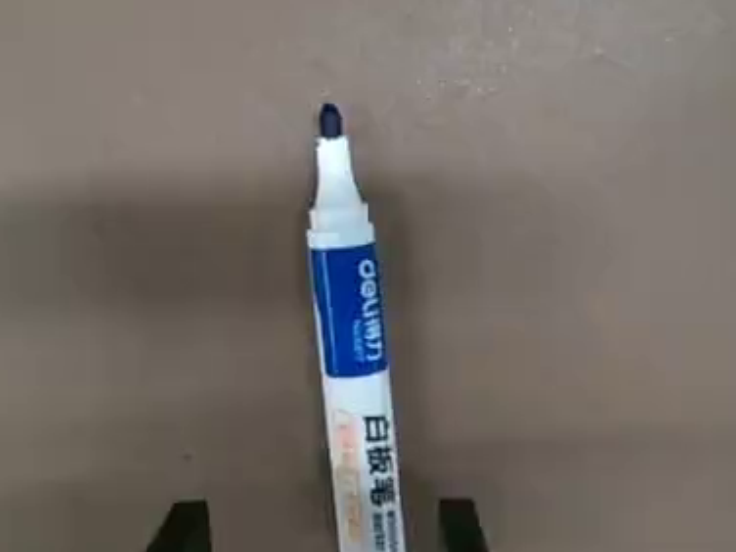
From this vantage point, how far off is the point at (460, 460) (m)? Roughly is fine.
0.18 m
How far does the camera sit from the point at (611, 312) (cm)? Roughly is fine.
17 cm
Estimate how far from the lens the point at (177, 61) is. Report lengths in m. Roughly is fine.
0.17 m
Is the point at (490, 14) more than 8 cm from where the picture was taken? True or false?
true
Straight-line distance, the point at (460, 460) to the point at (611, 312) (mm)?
49 mm
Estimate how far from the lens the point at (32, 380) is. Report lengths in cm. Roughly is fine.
18 cm
